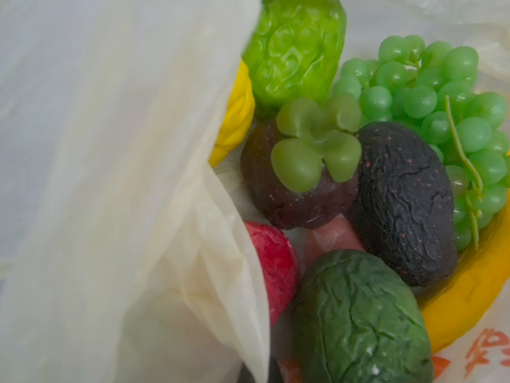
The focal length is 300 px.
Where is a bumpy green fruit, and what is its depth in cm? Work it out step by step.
Position in the image: (360, 352)
Edge pixels: (299, 365), (425, 328)
Apparent span = sqrt((425 - 299)^2 + (365 - 328)^2) = 131 px
Real span ≈ 4.6 cm
Distance from the camera = focal length * real span / apparent span = 300 * 4.6 / 131 = 10.5 cm
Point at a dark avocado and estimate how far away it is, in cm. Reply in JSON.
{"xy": [402, 203], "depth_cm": 13.5}
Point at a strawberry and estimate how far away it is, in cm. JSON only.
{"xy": [274, 267], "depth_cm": 11.8}
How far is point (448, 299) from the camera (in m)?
0.140
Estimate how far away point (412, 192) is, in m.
0.137
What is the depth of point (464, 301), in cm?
14.0
